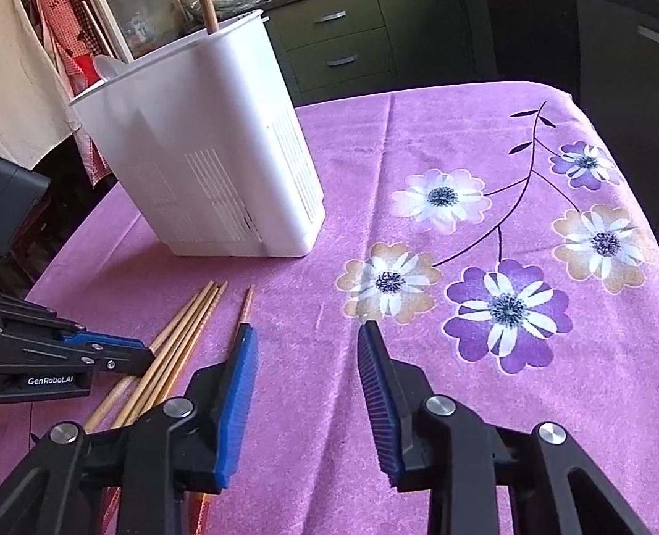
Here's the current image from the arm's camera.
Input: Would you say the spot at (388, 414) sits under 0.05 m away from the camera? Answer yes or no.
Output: No
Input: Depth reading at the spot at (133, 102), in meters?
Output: 0.19 m
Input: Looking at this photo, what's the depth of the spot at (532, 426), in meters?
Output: 0.14 m
